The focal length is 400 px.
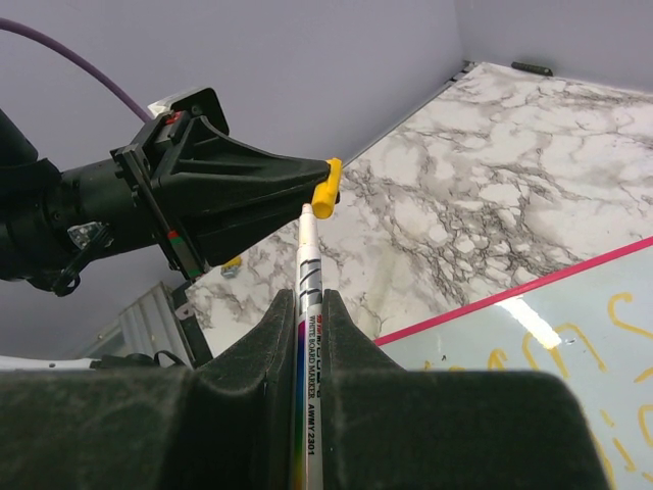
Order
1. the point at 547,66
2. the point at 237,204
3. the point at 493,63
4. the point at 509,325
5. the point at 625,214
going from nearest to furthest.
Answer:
the point at 237,204
the point at 509,325
the point at 625,214
the point at 547,66
the point at 493,63

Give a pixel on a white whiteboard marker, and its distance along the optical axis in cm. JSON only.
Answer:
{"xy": [308, 296], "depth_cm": 13.3}

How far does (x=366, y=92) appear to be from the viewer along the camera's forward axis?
2.433 ft

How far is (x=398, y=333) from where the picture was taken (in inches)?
11.57

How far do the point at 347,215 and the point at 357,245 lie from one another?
69 mm

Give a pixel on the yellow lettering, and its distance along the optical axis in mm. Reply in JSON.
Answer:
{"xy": [611, 308], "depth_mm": 269}

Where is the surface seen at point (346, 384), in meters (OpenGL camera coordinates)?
(0.001, -0.012, -0.035)

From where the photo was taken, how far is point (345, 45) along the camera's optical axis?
0.676 m

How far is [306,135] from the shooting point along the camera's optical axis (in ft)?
2.362

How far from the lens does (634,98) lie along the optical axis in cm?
56.7

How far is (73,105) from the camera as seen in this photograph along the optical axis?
523mm

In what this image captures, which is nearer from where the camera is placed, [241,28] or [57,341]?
[241,28]

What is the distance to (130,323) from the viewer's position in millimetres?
687

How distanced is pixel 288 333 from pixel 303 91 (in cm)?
64.5

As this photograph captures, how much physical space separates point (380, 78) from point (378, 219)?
30.2 centimetres

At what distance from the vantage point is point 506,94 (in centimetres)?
68.2

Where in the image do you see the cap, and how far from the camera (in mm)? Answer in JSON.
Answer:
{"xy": [327, 190], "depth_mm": 194}

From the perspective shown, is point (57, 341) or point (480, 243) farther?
point (57, 341)

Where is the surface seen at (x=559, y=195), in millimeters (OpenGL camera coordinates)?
(297, 67, -513)

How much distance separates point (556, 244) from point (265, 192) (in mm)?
408
